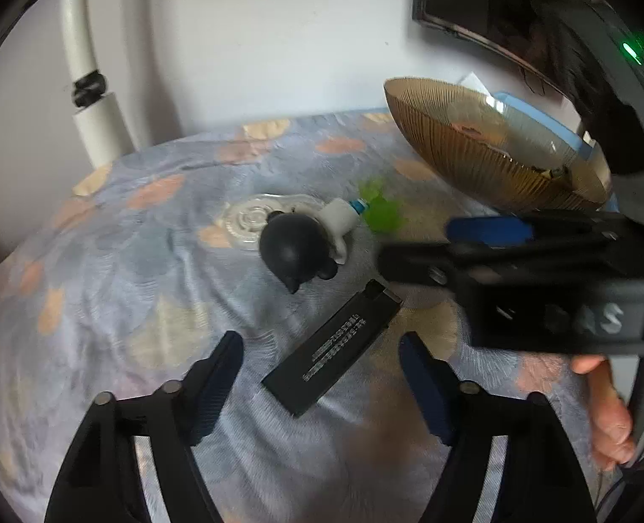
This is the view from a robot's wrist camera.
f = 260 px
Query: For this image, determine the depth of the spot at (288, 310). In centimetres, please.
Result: 14.2 cm
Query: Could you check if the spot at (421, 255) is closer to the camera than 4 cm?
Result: no
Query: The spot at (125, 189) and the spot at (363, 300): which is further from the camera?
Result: the spot at (125, 189)
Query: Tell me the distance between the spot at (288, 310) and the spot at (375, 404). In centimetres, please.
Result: 6.9 cm
